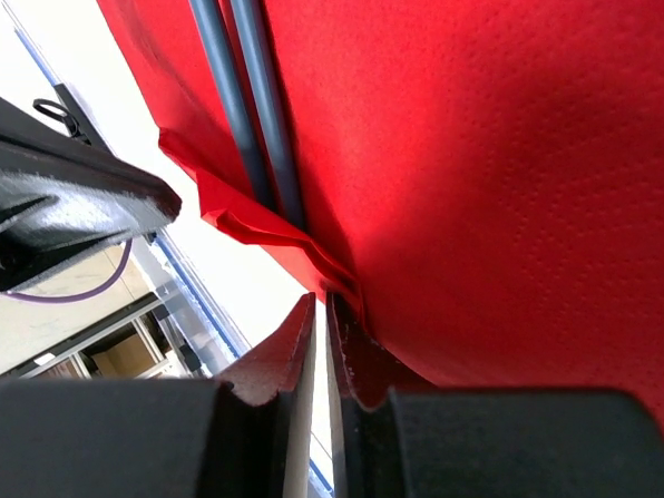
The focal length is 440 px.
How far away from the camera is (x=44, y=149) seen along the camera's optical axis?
128 mm

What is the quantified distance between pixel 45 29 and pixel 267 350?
415mm

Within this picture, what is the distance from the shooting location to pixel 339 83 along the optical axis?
0.304 feet

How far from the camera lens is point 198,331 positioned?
21.20 inches

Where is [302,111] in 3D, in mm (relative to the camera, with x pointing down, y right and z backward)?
(-34, -7, -109)

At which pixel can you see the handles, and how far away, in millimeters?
(245, 104), 121 millimeters

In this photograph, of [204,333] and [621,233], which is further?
[204,333]

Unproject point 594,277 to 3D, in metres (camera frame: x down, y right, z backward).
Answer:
(0.005, 0.042, -0.069)

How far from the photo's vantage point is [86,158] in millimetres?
131

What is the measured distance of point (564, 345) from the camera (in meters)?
0.081

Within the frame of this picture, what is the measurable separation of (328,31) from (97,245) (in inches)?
4.20

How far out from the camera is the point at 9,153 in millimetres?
122

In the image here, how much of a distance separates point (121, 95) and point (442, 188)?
25.5cm

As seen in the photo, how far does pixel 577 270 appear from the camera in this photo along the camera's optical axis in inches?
2.80

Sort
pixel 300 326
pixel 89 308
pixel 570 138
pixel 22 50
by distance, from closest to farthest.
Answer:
pixel 570 138 → pixel 300 326 → pixel 22 50 → pixel 89 308

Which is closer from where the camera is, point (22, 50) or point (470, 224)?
point (470, 224)

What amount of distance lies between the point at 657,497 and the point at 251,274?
0.218 meters

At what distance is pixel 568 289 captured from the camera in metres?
0.074
